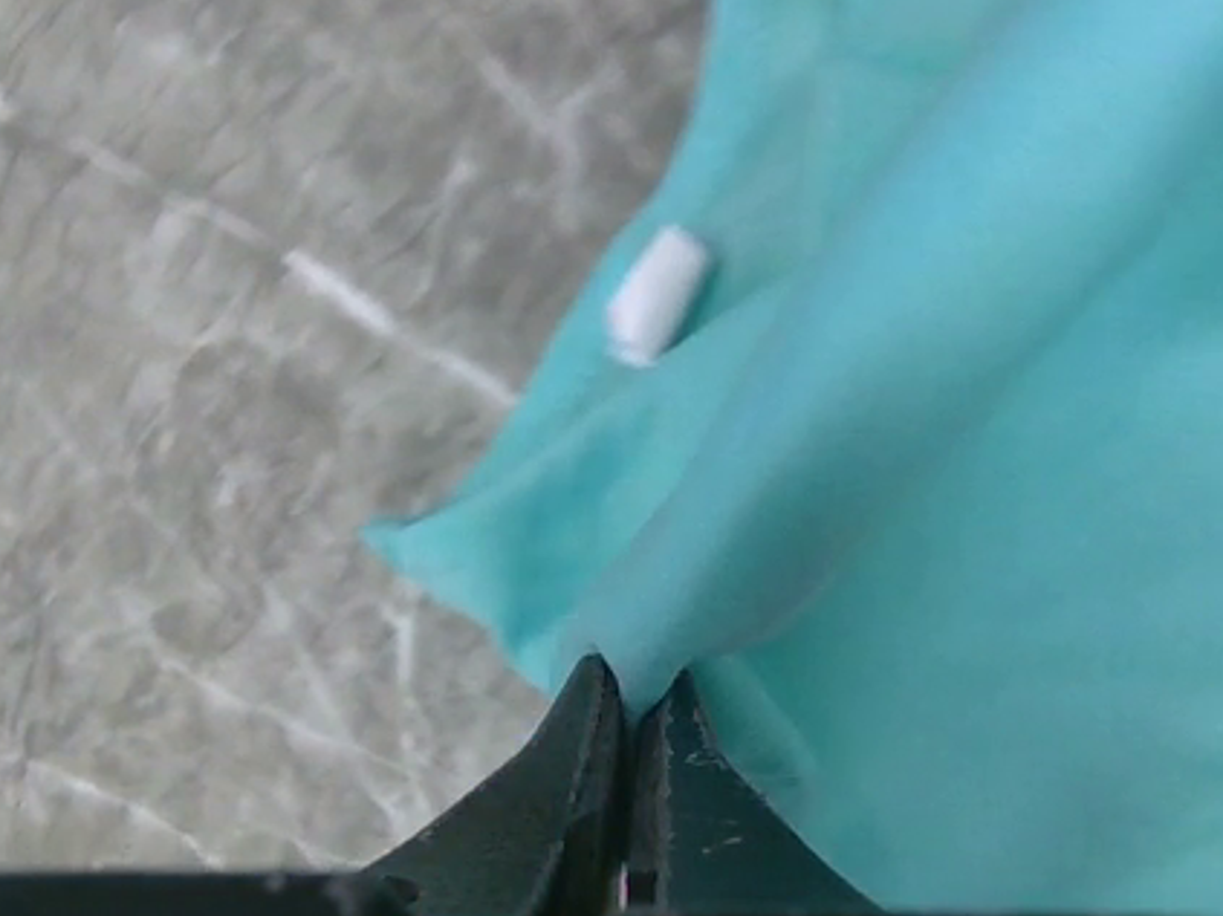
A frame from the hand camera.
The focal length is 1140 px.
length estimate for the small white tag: 1.2 inches.
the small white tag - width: 0.6 inches.
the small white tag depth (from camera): 9.4 inches.
